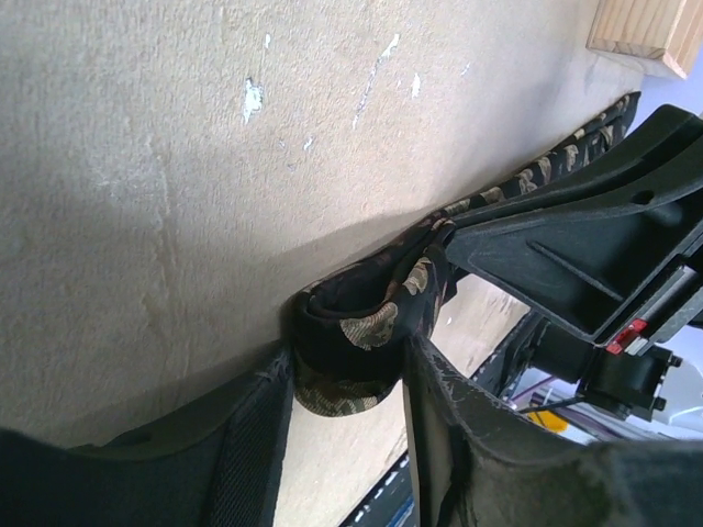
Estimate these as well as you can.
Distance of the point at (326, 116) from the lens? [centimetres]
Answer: The camera is 12.5 cm from the point at (326, 116).
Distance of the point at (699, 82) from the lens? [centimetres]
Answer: The camera is 61.7 cm from the point at (699, 82).
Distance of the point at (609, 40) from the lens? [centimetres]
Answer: The camera is 30.2 cm from the point at (609, 40).
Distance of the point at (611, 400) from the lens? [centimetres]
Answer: The camera is 47.0 cm from the point at (611, 400).
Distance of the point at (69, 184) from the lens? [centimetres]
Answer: The camera is 8.0 cm from the point at (69, 184).
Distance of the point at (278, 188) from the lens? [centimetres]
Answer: The camera is 12.1 cm from the point at (278, 188).
